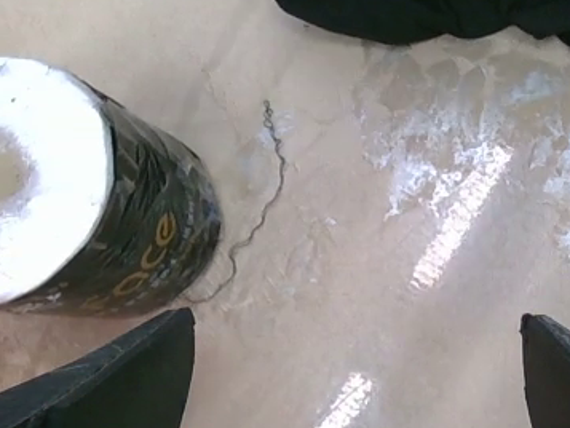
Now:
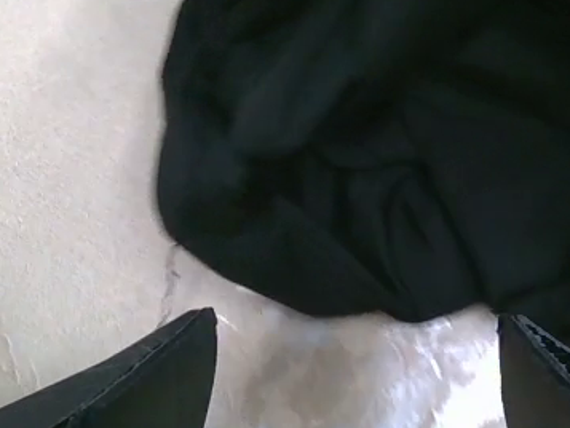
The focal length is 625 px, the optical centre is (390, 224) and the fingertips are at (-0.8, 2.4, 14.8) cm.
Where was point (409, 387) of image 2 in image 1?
[463, 83]
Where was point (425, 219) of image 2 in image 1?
out of view
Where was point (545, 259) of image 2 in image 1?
out of view
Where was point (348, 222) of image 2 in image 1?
out of view
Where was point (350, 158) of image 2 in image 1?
out of view
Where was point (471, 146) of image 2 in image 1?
out of view
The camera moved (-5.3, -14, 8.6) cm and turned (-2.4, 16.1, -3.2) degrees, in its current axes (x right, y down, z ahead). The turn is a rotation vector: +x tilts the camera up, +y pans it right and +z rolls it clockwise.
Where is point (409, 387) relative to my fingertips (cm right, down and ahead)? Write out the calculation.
In image 1: (463, 83)
Lens distortion: small
Corrected for the turn = (463, 83) rotated by (2.4, -16.1, 3.2) degrees = (295, 54)
Parallax in y = 54 − 387 = -333 px
Pixels from centre = 54 − 224 = -170 px
Depth = (focal length × move down − pixels from centre × move ahead) / parallax = (625 × (-14) − (-170) × 8.6) / (-333) = (-8750 − (-1462)) / (-333) = -7288 / (-333) = 21.9 cm
Right of the camera = (x − centre x) × depth / focal length = (409 − 390) × 21.9 / 625 = 0.7 cm
Down from the camera = (y − centre y) × depth / focal length = (387 − 224) × 21.9 / 625 = 5.7 cm
From the fingertips = (right, down, depth) − fingertips = (0.7, 5.7, 21.9) − (-0.8, 2.4, 14.8) = (1.5, 3.3, 7.1) cm
Would closing now pinch that exact spot? no
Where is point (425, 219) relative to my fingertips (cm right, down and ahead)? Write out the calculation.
In image 1: out of view, so can't triangulate
Depth ≈ 21.8 cm
Right of the camera = (x − centre x) × depth / focal length = (425 − 390) × 21.8 / 625 = 1.2 cm
Down from the camera = (y − centre y) × depth / focal length = (219 − 224) × 21.8 / 625 = -0.2 cm
From the fingertips = (right, down, depth) − fingertips = (1.2, -0.2, 21.8) − (-0.8, 2.4, 14.8) = (2.0, -2.6, 7.0) cm
Would closing now pinch that exact spot? no
